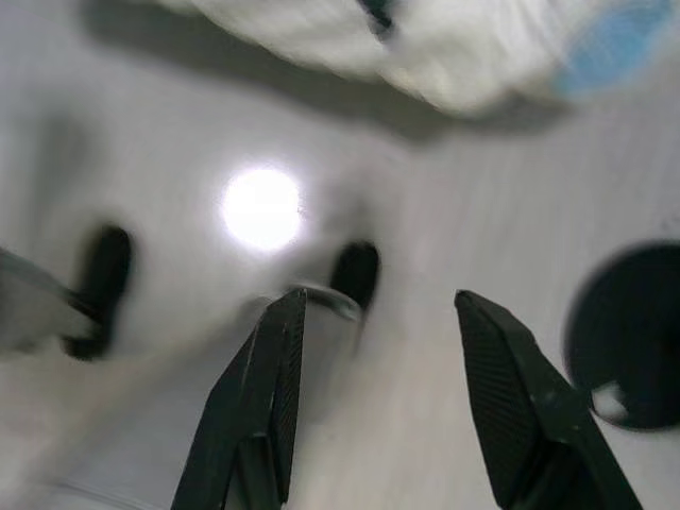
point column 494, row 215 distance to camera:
650 mm.
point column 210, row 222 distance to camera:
632 mm.
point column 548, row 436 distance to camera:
67 mm.
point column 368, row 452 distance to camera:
628 mm.
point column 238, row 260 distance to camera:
624 mm.
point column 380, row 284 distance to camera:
625 mm.
